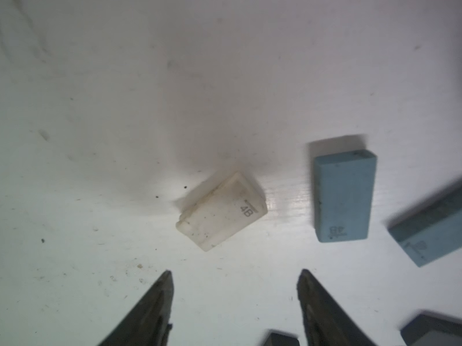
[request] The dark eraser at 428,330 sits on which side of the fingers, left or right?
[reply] Right, that's it.
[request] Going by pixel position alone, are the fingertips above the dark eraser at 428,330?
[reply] Yes.
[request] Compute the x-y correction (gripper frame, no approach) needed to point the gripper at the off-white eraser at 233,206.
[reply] The gripper should go 0.1 inches to the left and 1.1 inches up.
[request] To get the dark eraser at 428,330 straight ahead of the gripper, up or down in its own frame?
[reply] For pointing at the dark eraser at 428,330, the required vertical shift in the gripper frame is down.
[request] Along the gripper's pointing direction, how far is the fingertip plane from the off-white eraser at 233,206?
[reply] Something like 0.7 inches.
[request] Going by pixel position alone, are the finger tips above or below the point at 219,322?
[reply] In the picture, the finger tips are above the point at 219,322.
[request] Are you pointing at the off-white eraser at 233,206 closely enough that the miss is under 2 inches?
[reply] yes
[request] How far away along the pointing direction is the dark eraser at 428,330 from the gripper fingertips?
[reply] Estimated 0.4 inches.
